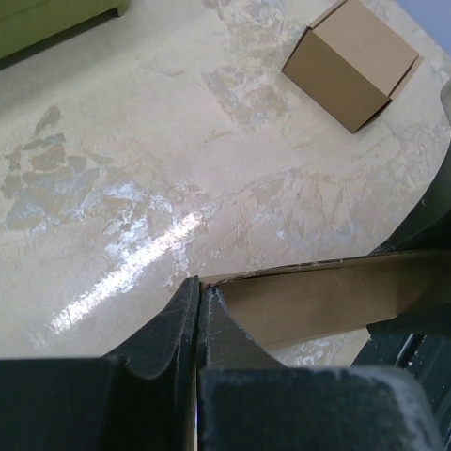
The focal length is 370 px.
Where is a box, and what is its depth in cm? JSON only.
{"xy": [298, 303], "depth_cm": 16.9}
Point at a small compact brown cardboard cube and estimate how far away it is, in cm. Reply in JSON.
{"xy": [350, 63], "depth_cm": 36.6}
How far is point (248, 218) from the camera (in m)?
0.334
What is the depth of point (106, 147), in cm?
31.5
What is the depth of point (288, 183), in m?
0.363
